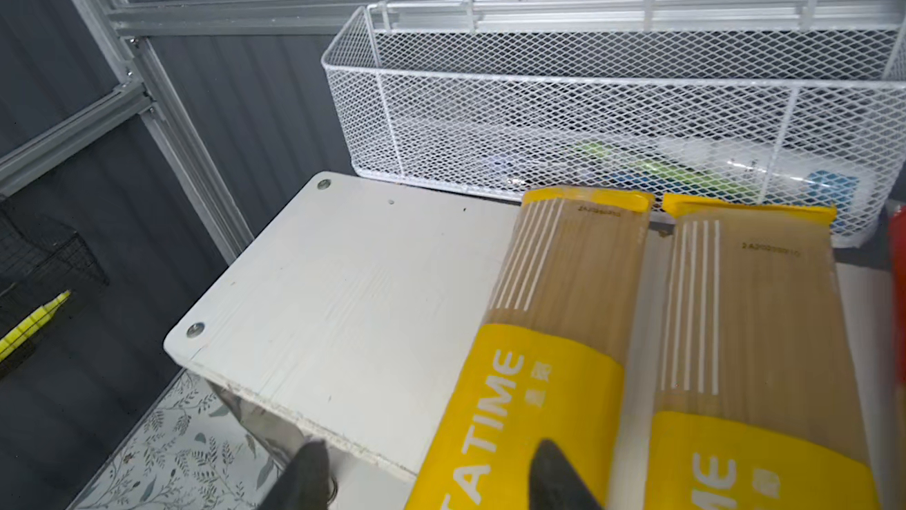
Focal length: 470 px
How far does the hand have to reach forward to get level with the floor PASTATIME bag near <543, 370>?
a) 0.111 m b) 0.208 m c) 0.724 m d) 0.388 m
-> a)
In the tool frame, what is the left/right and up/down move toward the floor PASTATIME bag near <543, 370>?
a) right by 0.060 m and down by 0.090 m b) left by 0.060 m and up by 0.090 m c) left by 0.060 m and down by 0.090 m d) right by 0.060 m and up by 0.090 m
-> a)
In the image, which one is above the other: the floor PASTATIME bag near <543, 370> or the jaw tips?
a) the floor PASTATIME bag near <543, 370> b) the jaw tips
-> a)
